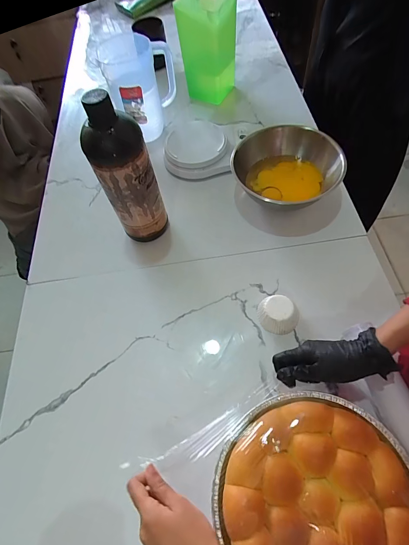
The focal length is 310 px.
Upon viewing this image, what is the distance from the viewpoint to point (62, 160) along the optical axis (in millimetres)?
678

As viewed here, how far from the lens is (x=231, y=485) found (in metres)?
0.338

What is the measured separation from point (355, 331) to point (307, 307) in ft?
0.266

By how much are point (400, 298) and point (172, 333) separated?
3.841 ft

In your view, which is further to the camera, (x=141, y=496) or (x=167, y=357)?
(x=167, y=357)

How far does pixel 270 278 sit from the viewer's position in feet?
1.652

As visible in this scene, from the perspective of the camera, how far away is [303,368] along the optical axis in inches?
14.91

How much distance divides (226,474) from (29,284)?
436mm

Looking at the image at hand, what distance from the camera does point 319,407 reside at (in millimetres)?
368

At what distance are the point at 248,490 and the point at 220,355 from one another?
0.165 m

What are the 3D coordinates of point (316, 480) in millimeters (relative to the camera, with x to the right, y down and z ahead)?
(123, 229, 337)

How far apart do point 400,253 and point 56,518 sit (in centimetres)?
172.1

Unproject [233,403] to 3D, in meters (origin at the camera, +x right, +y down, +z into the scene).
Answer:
(0.039, 0.177, 0.415)

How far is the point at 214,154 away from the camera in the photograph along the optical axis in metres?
0.608

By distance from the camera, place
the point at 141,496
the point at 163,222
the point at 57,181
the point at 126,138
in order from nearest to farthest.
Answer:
the point at 141,496, the point at 126,138, the point at 163,222, the point at 57,181

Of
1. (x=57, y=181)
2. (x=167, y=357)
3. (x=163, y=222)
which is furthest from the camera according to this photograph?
(x=57, y=181)

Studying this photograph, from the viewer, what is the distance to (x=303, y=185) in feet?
1.901

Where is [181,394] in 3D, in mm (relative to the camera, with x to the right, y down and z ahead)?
(-33, 171, 428)

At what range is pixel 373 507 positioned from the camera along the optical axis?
0.317 meters

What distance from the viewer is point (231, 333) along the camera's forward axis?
0.463m

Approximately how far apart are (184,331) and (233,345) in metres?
0.079

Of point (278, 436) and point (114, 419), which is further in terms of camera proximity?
point (114, 419)

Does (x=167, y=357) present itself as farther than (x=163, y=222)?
No
